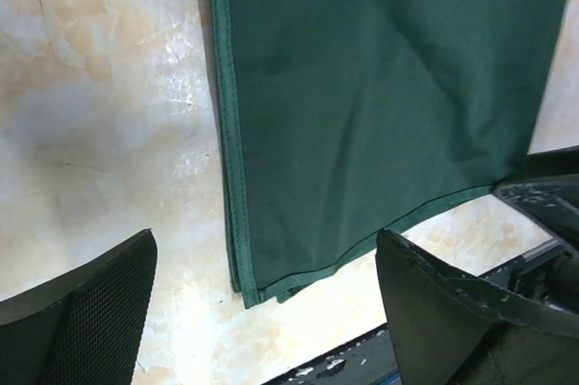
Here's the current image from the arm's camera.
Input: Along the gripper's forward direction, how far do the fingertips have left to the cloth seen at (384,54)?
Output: 11.3cm.
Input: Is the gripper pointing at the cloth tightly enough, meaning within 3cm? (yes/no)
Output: No.
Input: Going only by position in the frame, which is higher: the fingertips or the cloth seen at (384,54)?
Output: The cloth seen at (384,54).
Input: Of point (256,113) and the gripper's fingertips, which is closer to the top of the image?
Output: Point (256,113).
